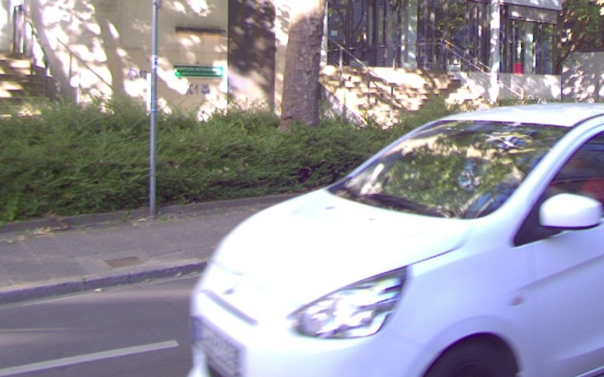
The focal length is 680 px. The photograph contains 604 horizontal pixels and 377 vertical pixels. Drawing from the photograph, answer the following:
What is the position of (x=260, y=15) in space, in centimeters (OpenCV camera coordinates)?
(-107, -433, 1769)

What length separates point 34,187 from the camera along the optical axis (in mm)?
8174

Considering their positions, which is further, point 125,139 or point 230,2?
point 230,2

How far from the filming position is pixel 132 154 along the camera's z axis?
886 centimetres

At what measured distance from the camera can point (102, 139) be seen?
29.3 feet

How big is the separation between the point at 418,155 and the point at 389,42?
69.1 ft

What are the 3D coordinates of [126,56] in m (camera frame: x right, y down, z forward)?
(-3.96, -2.94, 16.11)

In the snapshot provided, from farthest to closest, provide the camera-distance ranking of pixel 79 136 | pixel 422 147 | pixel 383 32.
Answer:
pixel 383 32
pixel 79 136
pixel 422 147

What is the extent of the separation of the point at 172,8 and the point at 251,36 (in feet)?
7.03

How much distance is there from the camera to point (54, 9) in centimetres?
1574

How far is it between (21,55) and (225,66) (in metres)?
4.45

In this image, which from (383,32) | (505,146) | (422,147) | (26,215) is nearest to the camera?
(422,147)

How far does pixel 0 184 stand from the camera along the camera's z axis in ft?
26.5

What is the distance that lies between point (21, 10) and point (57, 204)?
363 inches

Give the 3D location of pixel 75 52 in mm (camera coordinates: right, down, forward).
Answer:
(-4950, -2953, 15820)

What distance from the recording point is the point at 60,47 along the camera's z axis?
15.8m

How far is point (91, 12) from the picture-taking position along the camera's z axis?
15714 millimetres

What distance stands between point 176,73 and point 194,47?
0.77m

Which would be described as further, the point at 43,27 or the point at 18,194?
the point at 43,27

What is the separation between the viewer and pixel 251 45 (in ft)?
58.0

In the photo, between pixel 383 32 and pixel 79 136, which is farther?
pixel 383 32

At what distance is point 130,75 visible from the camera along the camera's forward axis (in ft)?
53.2

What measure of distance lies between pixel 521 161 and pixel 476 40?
25.3m
